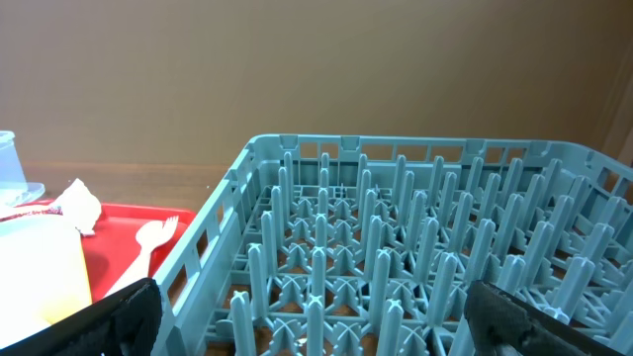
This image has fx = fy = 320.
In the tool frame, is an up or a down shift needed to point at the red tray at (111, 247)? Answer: down
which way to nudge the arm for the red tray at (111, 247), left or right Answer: left
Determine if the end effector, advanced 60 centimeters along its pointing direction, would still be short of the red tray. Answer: no
